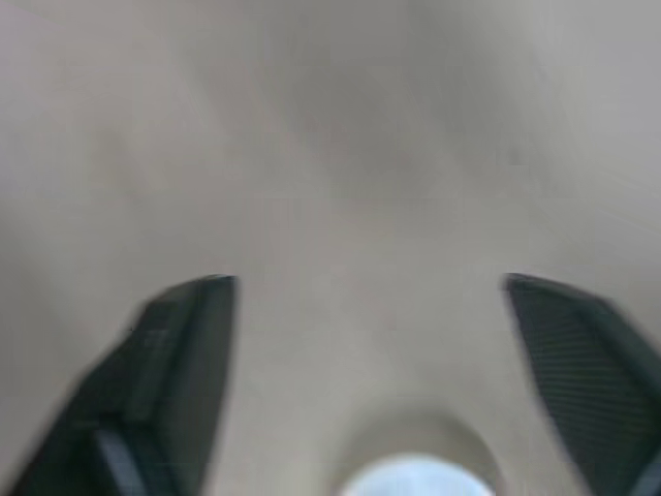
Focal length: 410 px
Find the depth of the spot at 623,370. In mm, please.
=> 63 mm
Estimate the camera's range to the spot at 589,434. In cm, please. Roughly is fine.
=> 7 cm
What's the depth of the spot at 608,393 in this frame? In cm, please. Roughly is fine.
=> 7 cm
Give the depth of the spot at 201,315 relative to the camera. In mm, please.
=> 72 mm
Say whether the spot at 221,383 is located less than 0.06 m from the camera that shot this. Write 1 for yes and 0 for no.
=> 0
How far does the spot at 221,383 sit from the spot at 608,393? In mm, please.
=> 72 mm
